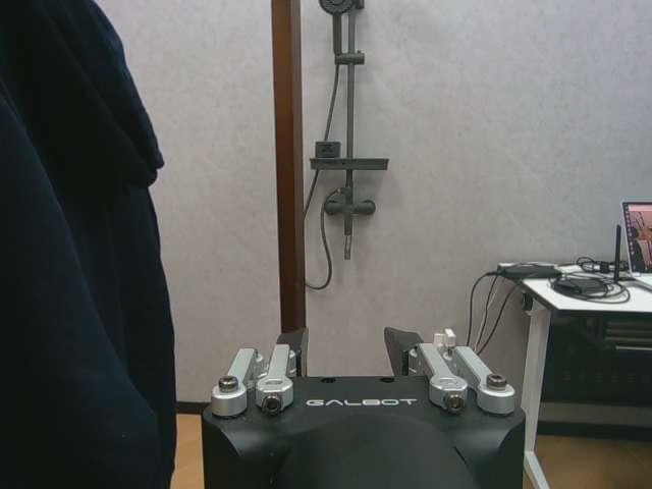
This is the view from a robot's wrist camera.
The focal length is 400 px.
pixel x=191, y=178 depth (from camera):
1.60 meters
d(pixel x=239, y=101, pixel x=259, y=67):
0.14 meters
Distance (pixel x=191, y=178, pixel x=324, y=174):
0.54 meters
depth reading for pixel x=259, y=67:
1.50 meters
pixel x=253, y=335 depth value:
1.71 meters
